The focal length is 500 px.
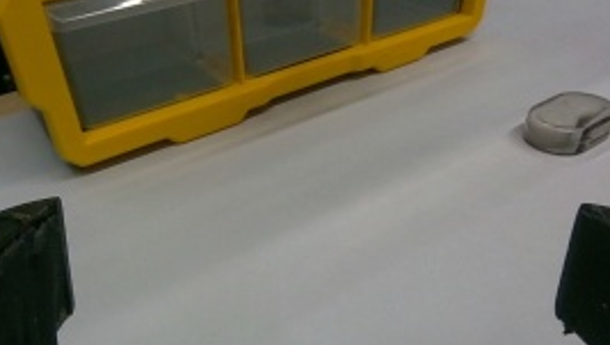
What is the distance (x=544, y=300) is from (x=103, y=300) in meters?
0.21

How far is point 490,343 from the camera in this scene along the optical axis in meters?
0.21

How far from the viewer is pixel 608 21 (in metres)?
0.53

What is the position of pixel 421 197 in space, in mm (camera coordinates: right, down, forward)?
(68, 15, 296)

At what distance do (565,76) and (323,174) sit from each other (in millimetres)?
244

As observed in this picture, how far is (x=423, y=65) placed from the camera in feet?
1.48

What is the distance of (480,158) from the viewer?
12.93 inches

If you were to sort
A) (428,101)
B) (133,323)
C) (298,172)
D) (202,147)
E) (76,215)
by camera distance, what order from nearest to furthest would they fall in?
(133,323) < (76,215) < (298,172) < (202,147) < (428,101)

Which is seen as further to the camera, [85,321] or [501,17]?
[501,17]

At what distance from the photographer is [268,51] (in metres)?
0.37

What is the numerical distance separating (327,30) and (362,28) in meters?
0.04

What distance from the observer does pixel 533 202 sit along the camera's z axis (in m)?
0.29

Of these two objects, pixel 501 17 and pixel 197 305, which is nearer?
pixel 197 305

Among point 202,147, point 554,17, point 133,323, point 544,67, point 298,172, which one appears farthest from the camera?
point 554,17

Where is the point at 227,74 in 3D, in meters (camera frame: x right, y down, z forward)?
(-0.056, -0.070, 0.356)

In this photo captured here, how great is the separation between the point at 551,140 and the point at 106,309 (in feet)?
0.93

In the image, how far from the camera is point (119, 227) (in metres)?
0.27

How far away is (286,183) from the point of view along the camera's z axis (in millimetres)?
308

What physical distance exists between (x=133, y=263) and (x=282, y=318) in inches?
3.39

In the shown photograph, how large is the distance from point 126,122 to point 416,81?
237 millimetres

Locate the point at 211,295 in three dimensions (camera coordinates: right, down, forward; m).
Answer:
(-0.045, 0.059, 0.233)

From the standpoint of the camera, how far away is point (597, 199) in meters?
0.29

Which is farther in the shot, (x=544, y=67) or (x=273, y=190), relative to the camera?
(x=544, y=67)
